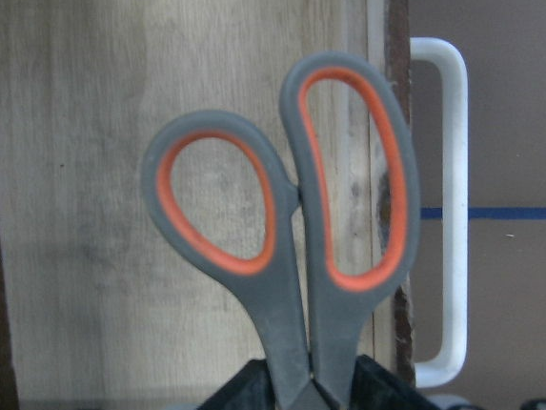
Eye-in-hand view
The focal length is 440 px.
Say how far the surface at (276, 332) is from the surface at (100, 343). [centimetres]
Just about 15 centimetres.
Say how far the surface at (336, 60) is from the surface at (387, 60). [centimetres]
Just about 6 centimetres.
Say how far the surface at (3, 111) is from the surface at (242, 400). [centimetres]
Just about 22 centimetres.
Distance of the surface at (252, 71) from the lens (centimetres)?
24 centimetres or so.
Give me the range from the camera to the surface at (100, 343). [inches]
It's 10 inches away.
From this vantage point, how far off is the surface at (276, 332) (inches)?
Around 5 inches.
